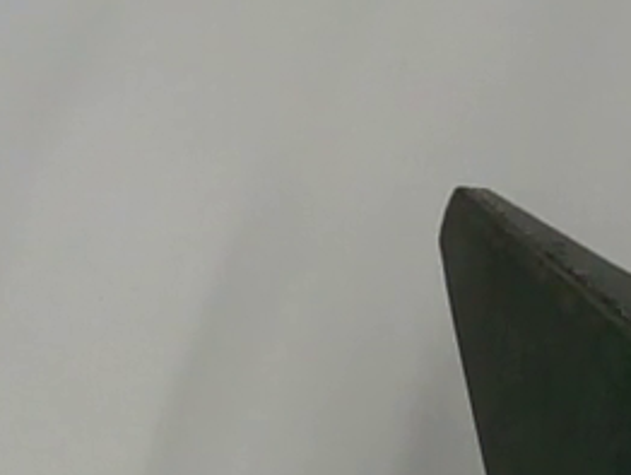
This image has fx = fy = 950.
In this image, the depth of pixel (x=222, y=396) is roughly 34.9 cm.
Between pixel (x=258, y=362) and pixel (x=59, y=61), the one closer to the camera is pixel (x=258, y=362).
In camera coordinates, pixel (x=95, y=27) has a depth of 45.6 cm.
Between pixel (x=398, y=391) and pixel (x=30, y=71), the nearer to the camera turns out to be pixel (x=398, y=391).
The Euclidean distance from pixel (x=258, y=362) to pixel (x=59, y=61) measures 20.1 cm.
